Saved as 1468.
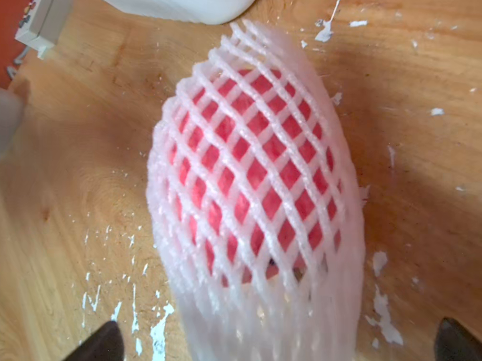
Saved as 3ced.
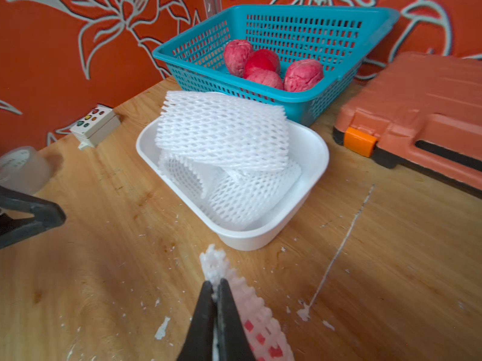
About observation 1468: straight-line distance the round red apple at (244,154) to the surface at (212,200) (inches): 0.7
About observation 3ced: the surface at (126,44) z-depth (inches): 19.0
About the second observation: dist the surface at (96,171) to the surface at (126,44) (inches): 13.5
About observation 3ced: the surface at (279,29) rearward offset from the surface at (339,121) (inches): 6.1
